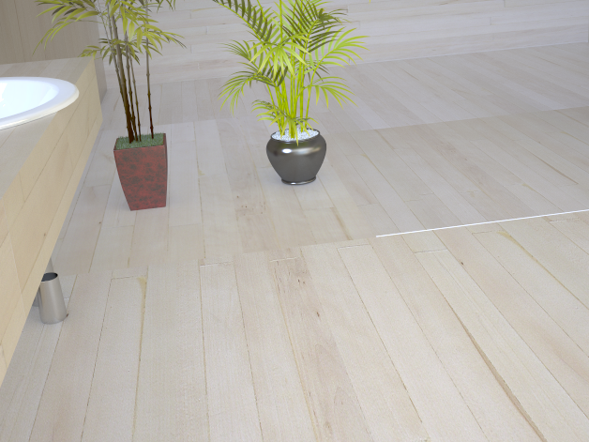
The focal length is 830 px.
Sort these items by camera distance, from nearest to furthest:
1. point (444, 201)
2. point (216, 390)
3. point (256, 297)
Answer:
1. point (216, 390)
2. point (256, 297)
3. point (444, 201)

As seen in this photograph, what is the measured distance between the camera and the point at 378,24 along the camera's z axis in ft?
24.7

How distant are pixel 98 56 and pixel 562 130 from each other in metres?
3.93

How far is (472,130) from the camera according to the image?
5129 mm

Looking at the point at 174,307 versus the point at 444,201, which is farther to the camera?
the point at 444,201

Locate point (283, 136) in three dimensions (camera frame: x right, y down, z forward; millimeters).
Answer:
(-45, -357, 3490)

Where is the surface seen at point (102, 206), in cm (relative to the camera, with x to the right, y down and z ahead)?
(-79, -6, 346)

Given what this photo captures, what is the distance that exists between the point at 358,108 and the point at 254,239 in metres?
3.15

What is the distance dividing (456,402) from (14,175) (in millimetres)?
1181

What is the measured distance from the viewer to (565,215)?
296 centimetres

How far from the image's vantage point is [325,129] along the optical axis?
5.43 metres

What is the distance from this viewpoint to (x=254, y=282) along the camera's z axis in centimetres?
263

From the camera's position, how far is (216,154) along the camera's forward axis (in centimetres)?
409

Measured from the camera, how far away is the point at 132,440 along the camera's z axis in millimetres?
1898

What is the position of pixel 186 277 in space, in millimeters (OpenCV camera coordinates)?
(-351, 181, 2717)

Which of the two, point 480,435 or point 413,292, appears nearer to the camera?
point 480,435

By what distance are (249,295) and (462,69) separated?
16.2ft

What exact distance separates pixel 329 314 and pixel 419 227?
1389 mm

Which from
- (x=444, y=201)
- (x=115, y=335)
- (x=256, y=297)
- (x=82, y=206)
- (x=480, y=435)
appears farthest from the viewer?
(x=444, y=201)

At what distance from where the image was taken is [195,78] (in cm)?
749

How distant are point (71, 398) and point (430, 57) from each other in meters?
6.19

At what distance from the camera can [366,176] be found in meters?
4.42

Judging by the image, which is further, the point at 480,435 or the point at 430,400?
the point at 430,400
